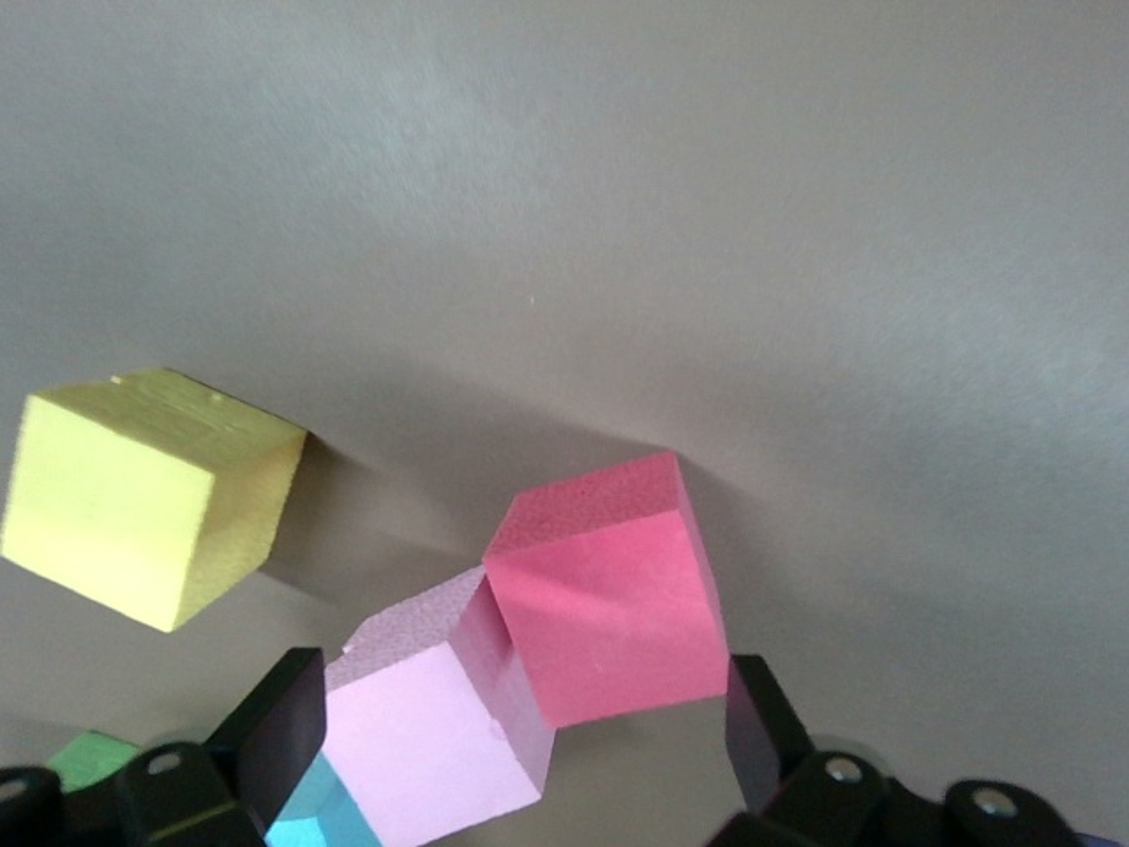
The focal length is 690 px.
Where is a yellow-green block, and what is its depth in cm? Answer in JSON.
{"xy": [143, 496], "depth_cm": 20.7}
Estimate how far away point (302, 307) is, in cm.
24.8
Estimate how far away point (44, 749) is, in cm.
31.0
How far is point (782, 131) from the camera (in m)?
0.217
